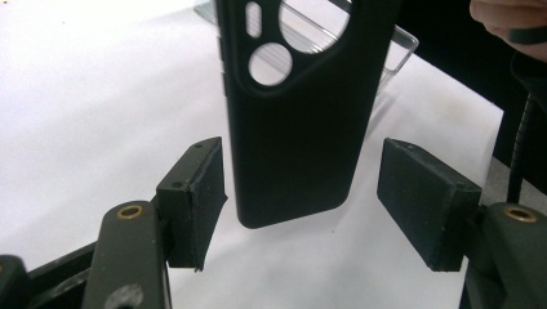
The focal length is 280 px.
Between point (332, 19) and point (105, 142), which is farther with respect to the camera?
point (332, 19)

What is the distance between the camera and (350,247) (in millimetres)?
227

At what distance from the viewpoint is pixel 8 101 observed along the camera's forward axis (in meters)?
0.219

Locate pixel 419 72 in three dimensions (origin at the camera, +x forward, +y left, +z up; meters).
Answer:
(0.420, -0.221, 0.124)

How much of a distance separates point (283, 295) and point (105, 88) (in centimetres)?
23.1

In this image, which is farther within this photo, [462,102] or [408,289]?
[462,102]

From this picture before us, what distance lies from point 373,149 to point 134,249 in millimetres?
277

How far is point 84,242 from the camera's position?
0.178 meters

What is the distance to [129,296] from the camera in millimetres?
47

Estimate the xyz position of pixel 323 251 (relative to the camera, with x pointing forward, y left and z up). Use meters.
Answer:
(0.219, -0.039, -0.076)

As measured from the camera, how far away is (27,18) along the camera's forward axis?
27.3 cm

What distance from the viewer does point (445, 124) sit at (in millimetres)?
363

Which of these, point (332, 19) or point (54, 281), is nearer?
point (54, 281)

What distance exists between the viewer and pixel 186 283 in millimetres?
181

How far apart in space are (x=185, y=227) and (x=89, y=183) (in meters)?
0.166

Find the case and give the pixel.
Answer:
[297, 129]

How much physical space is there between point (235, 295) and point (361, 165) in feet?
0.566

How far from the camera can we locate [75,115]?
228mm
